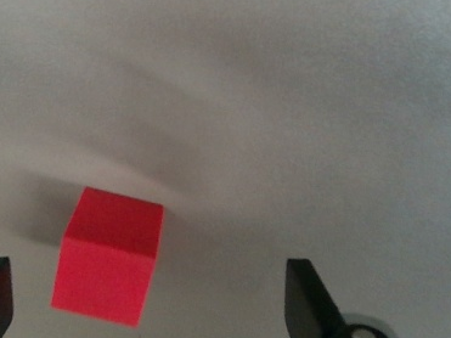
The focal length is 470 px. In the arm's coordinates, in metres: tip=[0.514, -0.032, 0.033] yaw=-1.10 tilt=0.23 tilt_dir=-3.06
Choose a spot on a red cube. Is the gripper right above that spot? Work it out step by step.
Red cube: at (108, 251)
Where the gripper would land: (149, 289)
Offset right in the image ≈ -0.013 m
Offset up in the image ≈ 0.017 m
Image right, in the arm's axes = (cos(yaw), sin(yaw)) = (cos(-1.10), sin(-1.10)) = (0.454, -0.891)
Image up, in the arm's axes = (-sin(yaw), cos(yaw)) = (0.891, 0.454)
Move = offset right × image right + offset up × image up = -0.013 × (0.454, -0.891) + 0.017 × (0.891, 0.454) = (0.009, 0.019) m
Target = tip + move = (0.514, -0.032) + (0.009, 0.019) = (0.523, -0.013) m
Distance to move = √(0.009² + 0.019²) = 0.021 m
Lined up (within 0.02 m)? 0.021 ≥ 0.02, so no
